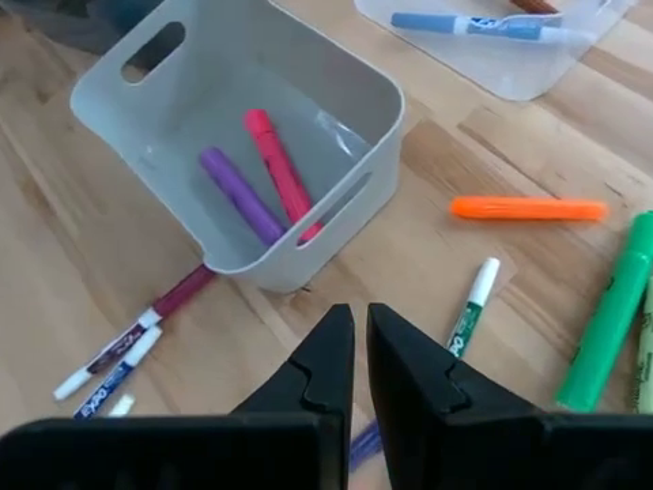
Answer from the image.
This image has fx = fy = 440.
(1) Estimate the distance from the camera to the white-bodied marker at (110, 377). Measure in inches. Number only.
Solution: 11.6
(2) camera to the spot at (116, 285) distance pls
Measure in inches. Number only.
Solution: 13.0
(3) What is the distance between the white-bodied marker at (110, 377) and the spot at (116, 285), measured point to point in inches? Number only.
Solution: 2.7
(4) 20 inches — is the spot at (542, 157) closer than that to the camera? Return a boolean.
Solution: true
